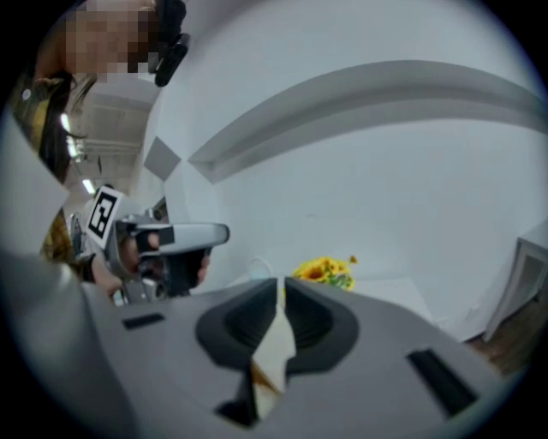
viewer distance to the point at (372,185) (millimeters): 377
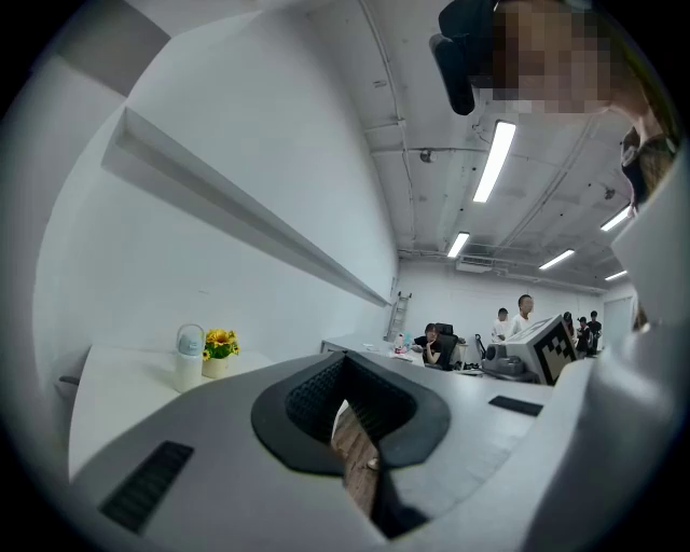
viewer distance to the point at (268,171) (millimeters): 612
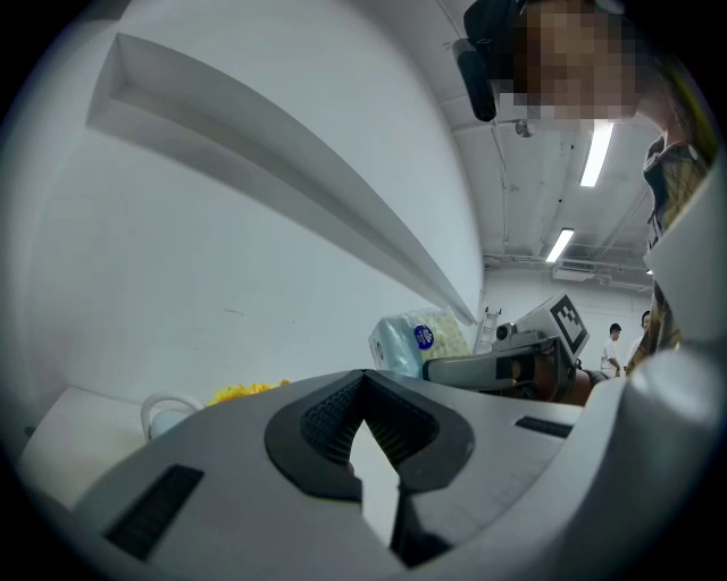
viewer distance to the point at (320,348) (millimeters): 565
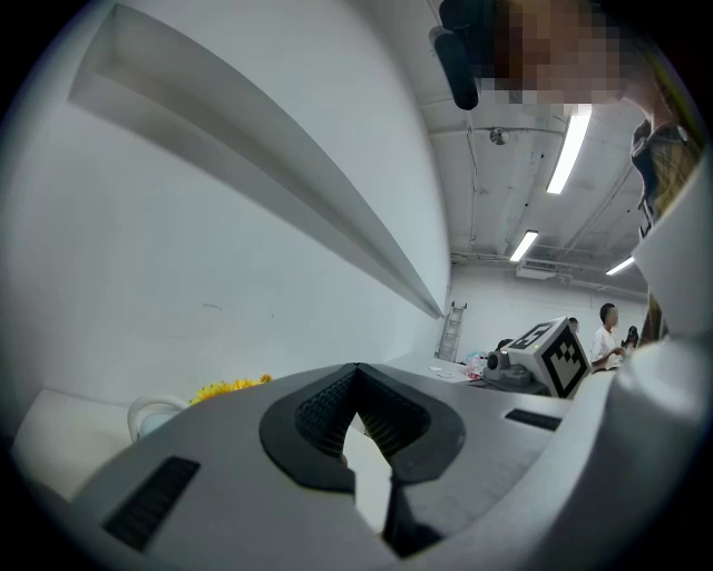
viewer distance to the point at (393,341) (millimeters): 1345
